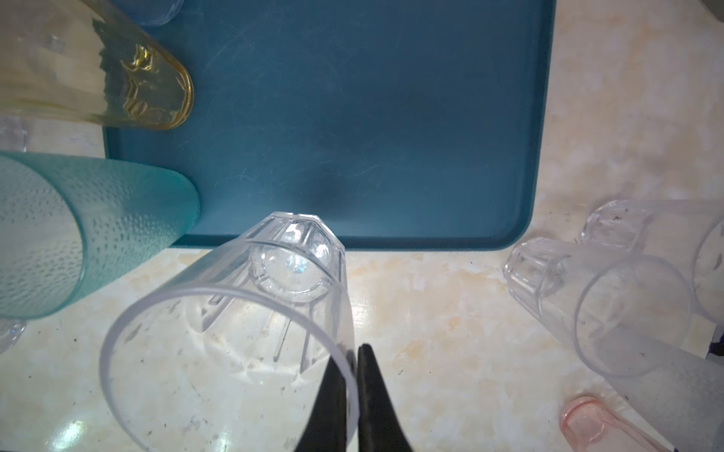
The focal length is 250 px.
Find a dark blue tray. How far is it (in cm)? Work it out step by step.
Position in the image: (368, 112)
Opposite edges: (183, 124), (542, 124)
Apparent span = 542 - 183 = 359 px
True span ≈ 32.7 cm
Distance = focal length * true span / apparent span = 250 * 32.7 / 359 = 22.8 cm
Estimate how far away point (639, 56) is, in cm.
23.8
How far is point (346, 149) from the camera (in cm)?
23.5
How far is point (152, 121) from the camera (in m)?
0.20
